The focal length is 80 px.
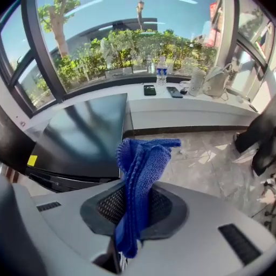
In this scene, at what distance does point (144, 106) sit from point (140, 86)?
22.6 cm

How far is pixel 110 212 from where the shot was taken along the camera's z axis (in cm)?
6.2

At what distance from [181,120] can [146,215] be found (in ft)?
2.383

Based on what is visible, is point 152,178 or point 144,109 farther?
point 144,109

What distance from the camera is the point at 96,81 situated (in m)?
0.659

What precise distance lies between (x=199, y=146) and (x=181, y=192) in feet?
2.828

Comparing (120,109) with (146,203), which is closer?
(146,203)

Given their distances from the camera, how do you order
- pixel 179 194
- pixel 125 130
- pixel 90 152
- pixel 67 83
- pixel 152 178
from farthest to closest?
pixel 67 83 > pixel 125 130 > pixel 90 152 > pixel 152 178 > pixel 179 194

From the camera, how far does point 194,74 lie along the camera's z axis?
39.6 cm

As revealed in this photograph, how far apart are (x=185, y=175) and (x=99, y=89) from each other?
3.533 ft

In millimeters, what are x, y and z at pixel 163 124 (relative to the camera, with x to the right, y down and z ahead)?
(218, -120, 692)

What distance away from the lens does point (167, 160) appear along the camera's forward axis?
0.094 metres

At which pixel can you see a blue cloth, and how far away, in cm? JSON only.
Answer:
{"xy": [142, 167], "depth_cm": 9.0}

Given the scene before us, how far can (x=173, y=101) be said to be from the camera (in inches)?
19.61

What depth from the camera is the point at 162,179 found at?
0.588 metres

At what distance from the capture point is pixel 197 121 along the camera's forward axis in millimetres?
658

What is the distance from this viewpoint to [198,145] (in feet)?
2.365

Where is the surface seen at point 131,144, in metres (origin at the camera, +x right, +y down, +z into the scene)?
(-0.009, 0.009, 0.112)
